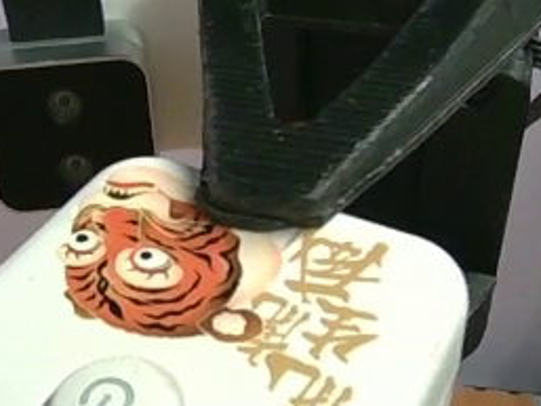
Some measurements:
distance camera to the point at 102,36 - 0.200 metres
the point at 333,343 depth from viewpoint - 0.093 metres
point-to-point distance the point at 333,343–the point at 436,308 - 0.014 metres
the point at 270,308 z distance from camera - 0.097 metres
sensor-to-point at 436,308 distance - 0.098 metres
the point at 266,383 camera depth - 0.089 metres
